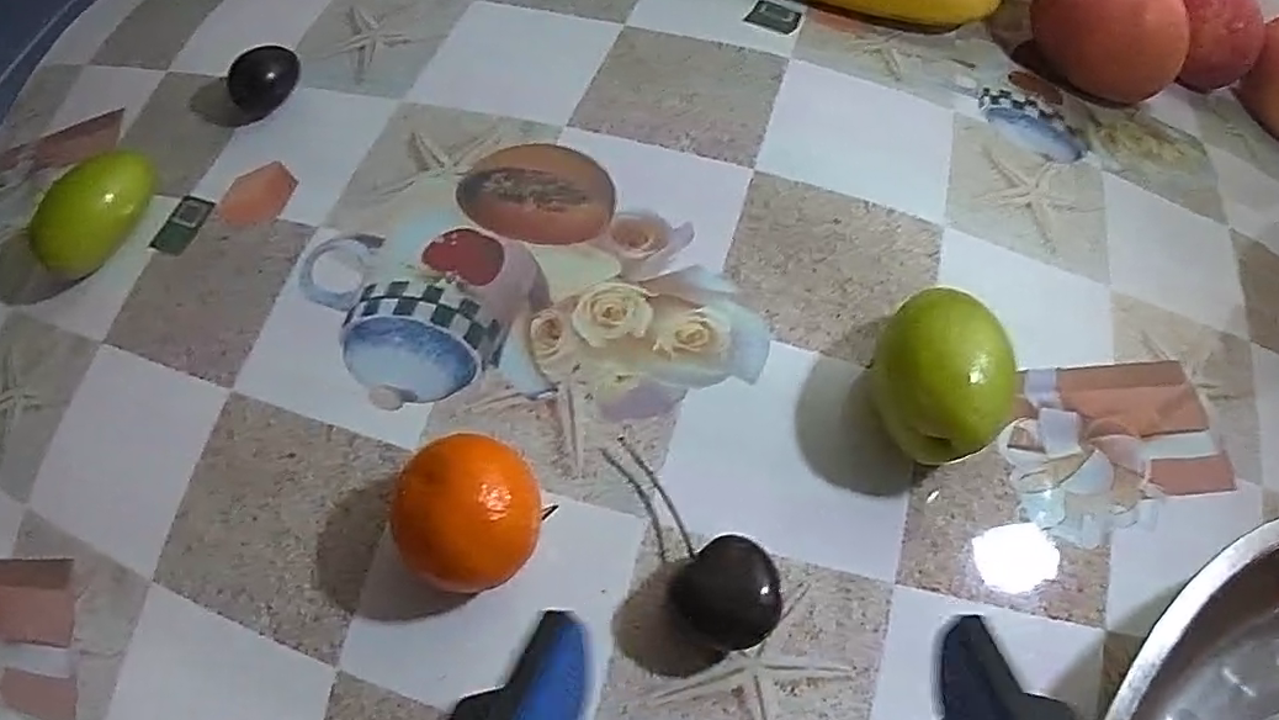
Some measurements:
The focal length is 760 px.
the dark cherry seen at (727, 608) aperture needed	26 millimeters
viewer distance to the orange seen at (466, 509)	156 millimeters
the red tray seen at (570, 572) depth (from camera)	Not in this picture
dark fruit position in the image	(266, 80)
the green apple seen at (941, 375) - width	42 millimeters
